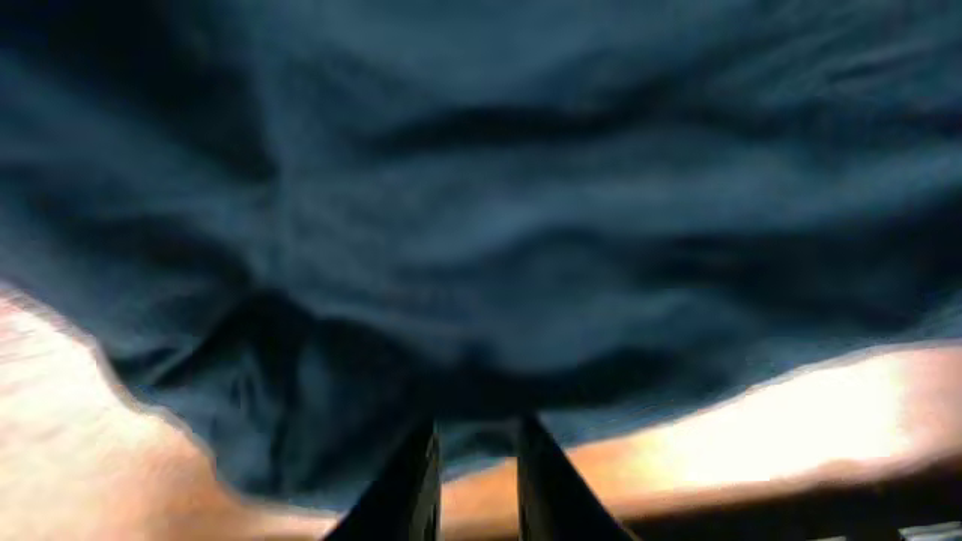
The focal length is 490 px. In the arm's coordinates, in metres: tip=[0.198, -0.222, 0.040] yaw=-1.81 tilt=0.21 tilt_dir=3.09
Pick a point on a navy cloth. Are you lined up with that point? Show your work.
Navy cloth: pixel (496, 211)
Going straight down, the gripper lands at: (473, 281)
Error right in the image ≈ 0.006 m
Error up in the image ≈ 0.022 m
Image right, in the arm's axes = (cos(yaw), sin(yaw)) = (cos(-1.81), sin(-1.81)) = (-0.237, -0.972)
Image up, in the arm's axes = (-sin(yaw), cos(yaw)) = (0.972, -0.237)
Move = error right × image right + error up × image up = 0.006 × (-0.237, -0.972) + 0.022 × (0.972, -0.237) = (0.020, -0.011) m
Target = tip + move = (0.198, -0.222) + (0.020, -0.011) = (0.218, -0.233) m
Length of the move = √(0.020² + (-0.011)²) = 0.023 m
Lined up (within 0.02 m)? 0.023 ≥ 0.02, so no
